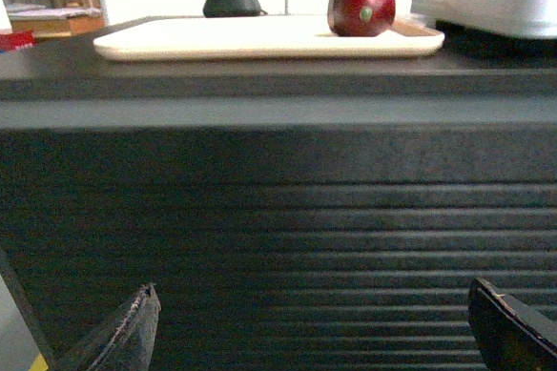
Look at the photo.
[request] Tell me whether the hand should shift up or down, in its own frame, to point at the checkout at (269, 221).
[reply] Down.
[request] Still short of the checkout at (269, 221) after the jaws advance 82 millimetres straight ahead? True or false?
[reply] True.
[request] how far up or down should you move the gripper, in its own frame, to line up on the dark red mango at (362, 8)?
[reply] Up by 52 millimetres.
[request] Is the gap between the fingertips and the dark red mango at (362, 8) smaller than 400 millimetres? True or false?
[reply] True.
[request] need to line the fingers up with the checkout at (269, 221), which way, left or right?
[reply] Left.
